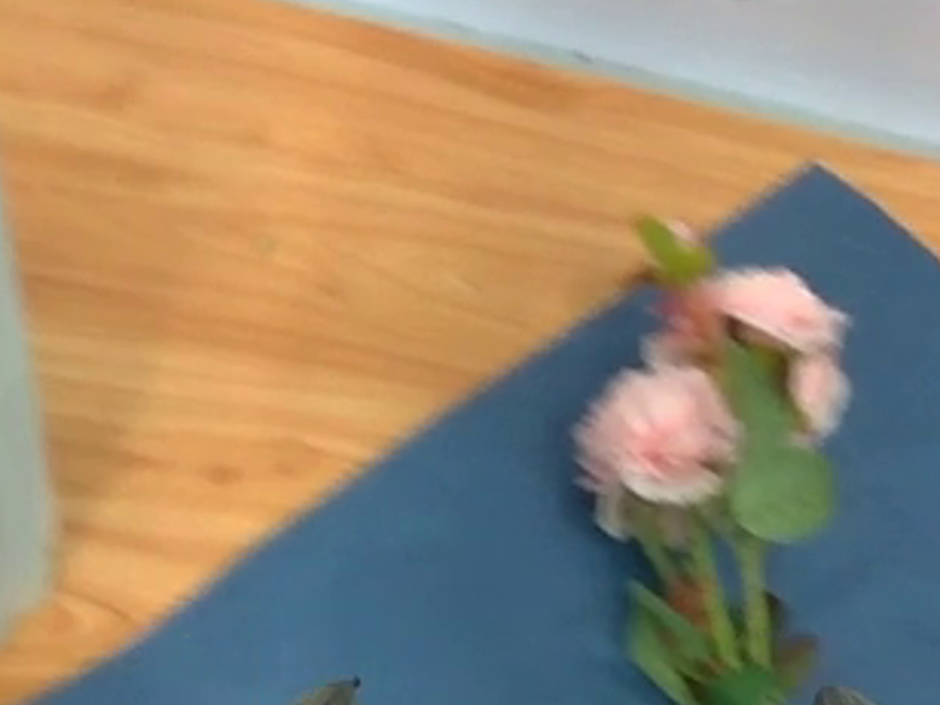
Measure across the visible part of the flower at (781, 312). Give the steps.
Real span ≈ 5.1 cm
Opposite edges: (730, 271), (832, 353)
Span in pixels = √((832 - 730)² + (353 - 271)²) = 131 px
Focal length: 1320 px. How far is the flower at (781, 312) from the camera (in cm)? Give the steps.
Distance from the camera = focal length × real span / span in pixels = 1320 × 5.1 / 131 = 51.4 cm
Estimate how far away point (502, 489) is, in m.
0.494
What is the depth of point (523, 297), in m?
0.551
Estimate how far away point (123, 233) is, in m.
0.516
